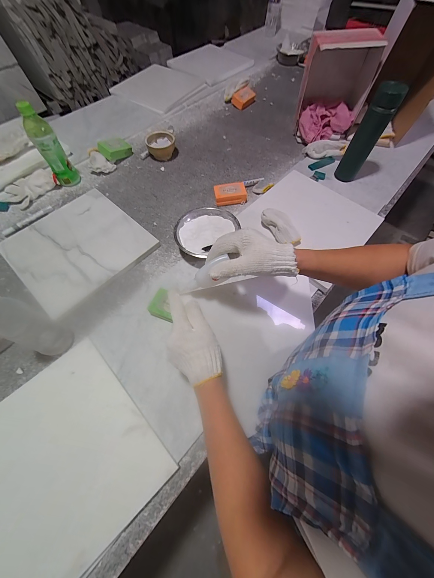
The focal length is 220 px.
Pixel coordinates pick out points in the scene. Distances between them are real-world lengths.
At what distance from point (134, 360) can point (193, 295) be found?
204mm

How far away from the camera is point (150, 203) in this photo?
66.5 cm

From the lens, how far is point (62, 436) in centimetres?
37.4

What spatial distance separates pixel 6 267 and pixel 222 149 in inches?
29.19

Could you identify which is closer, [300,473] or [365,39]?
[300,473]

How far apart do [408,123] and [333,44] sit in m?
0.383

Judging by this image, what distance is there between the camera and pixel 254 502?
234mm

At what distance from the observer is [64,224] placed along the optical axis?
1.979 feet

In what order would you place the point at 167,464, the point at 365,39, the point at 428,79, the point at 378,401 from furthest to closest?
the point at 428,79 > the point at 365,39 > the point at 167,464 > the point at 378,401

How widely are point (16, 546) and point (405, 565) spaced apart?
1.589 ft

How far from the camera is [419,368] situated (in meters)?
0.155

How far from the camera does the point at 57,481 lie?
1.130 feet

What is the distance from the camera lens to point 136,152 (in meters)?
0.771

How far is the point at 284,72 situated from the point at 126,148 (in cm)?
90.6

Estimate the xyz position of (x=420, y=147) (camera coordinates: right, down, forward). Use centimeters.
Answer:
(72.8, -50.6, 78.2)

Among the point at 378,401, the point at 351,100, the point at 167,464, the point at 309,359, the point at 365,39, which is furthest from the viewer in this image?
the point at 351,100

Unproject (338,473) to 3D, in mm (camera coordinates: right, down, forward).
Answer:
(82, 125, 148)

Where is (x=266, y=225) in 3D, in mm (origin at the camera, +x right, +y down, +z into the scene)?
(129, -166, 570)

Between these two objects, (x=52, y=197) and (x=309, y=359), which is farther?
(x=52, y=197)

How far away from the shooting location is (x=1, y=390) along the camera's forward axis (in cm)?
42.8

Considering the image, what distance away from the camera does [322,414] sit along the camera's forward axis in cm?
17.7

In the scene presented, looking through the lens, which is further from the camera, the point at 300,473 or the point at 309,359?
the point at 309,359

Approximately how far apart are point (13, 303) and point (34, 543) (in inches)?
13.80
